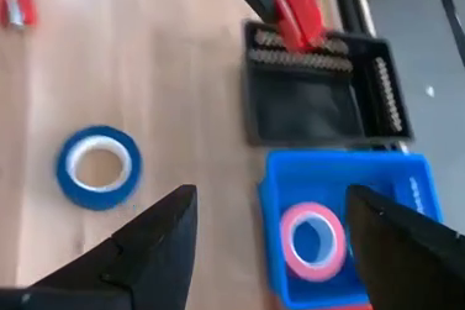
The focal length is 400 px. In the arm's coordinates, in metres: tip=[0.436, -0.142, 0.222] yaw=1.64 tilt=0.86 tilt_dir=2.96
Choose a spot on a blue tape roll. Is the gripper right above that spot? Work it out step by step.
Blue tape roll: at (96, 137)
Spot straight below the gripper: (168, 285)
Gap right in the image: about -0.066 m
Gap up in the image: about 0.101 m
Image right, in the arm's axes = (cos(yaw), sin(yaw)) = (cos(1.64), sin(1.64)) = (-0.069, 0.998)
Image up, in the arm's axes = (-sin(yaw), cos(yaw)) = (-0.998, -0.069)
Move = gap right * image right + gap up * image up = -0.066 * (-0.069, 0.998) + 0.101 * (-0.998, -0.069) = (-0.096, -0.073) m
New position = tip + move = (0.436, -0.142) + (-0.096, -0.073) = (0.340, -0.215) m
Length of the move = sqrt((-0.096)^2 + (-0.073)^2) = 0.121 m
Lined up (within 0.02 m)? 0.121 >= 0.02, so no
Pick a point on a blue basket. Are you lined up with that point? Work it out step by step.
Blue basket: at (310, 175)
Spot straight below the gripper: (168, 285)
Gap right in the image: about 0.114 m
Gap up in the image: about 0.091 m
Image right, in the arm's axes = (cos(yaw), sin(yaw)) = (cos(1.64), sin(1.64)) = (-0.069, 0.998)
Image up, in the arm's axes = (-sin(yaw), cos(yaw)) = (-0.998, -0.069)
Move = gap right * image right + gap up * image up = 0.114 * (-0.069, 0.998) + 0.091 * (-0.998, -0.069) = (-0.099, 0.107) m
New position = tip + move = (0.436, -0.142) + (-0.099, 0.107) = (0.337, -0.035) m
Length of the move = sqrt((-0.099)^2 + 0.107^2) = 0.146 m
Lined up (within 0.02 m)? 0.146 >= 0.02, so no
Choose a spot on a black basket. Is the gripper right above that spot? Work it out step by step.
Black basket: at (323, 93)
Spot straight below the gripper: (168, 285)
Gap right in the image: about 0.144 m
Gap up in the image: about 0.191 m
Image right, in the arm's axes = (cos(yaw), sin(yaw)) = (cos(1.64), sin(1.64)) = (-0.069, 0.998)
Image up, in the arm's axes = (-sin(yaw), cos(yaw)) = (-0.998, -0.069)
Move = gap right * image right + gap up * image up = 0.144 * (-0.069, 0.998) + 0.191 * (-0.998, -0.069) = (-0.201, 0.131) m
New position = tip + move = (0.436, -0.142) + (-0.201, 0.131) = (0.235, -0.011) m
Length of the move = sqrt((-0.201)^2 + 0.131^2) = 0.240 m
Lined up (within 0.02 m)? 0.240 >= 0.02, so no
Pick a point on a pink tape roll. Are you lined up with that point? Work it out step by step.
Pink tape roll: at (310, 213)
Spot straight below the gripper: (168, 285)
Gap right in the image: about 0.108 m
Gap up in the image: about 0.057 m
Image right, in the arm's axes = (cos(yaw), sin(yaw)) = (cos(1.64), sin(1.64)) = (-0.069, 0.998)
Image up, in the arm's axes = (-sin(yaw), cos(yaw)) = (-0.998, -0.069)
Move = gap right * image right + gap up * image up = 0.108 * (-0.069, 0.998) + 0.057 * (-0.998, -0.069) = (-0.064, 0.104) m
New position = tip + move = (0.436, -0.142) + (-0.064, 0.104) = (0.372, -0.038) m
Length of the move = sqrt((-0.064)^2 + 0.104^2) = 0.122 m
Lined up (within 0.02 m)? 0.122 >= 0.02, so no
